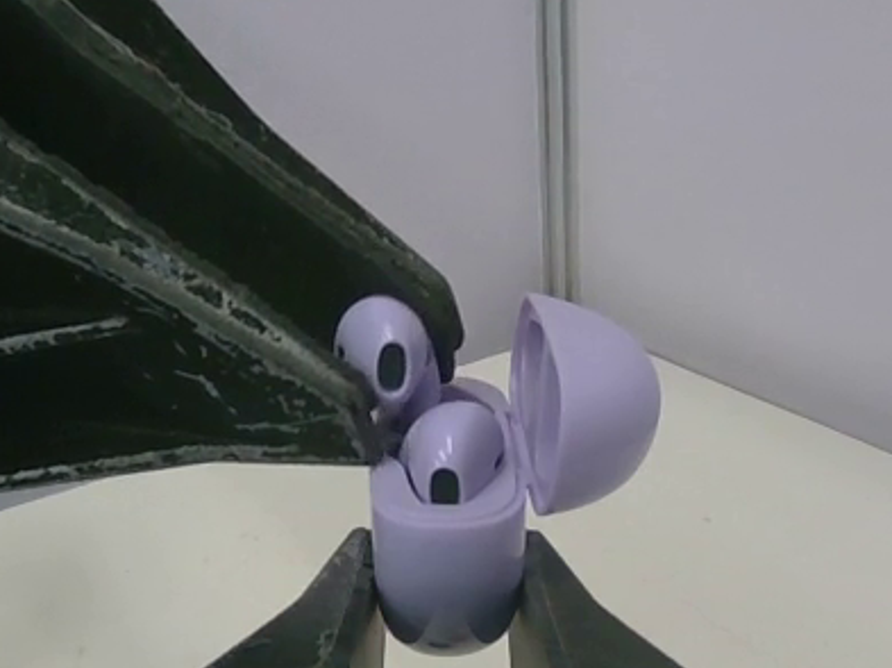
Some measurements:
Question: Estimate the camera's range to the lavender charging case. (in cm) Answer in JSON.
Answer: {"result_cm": 10.4}

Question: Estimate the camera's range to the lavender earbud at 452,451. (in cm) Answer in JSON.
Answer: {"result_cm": 11.1}

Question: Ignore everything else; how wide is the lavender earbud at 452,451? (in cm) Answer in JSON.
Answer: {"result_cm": 1.3}

